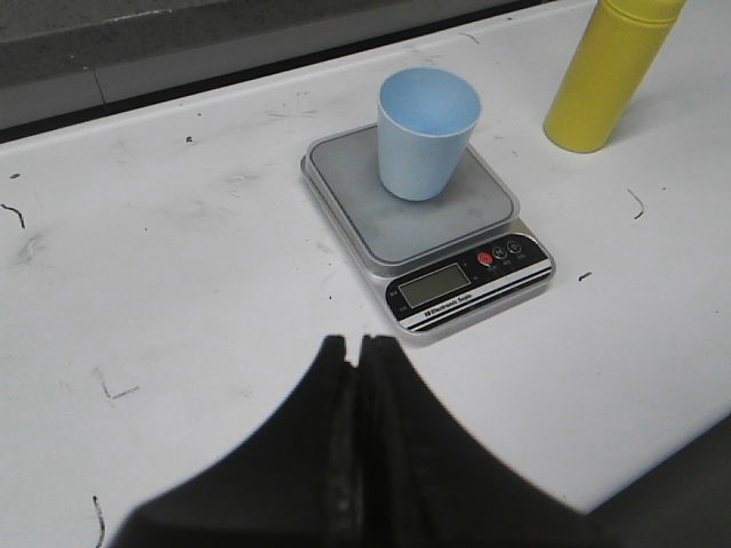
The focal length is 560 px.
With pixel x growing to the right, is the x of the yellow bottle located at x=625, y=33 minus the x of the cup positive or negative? positive
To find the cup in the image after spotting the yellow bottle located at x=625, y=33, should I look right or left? left
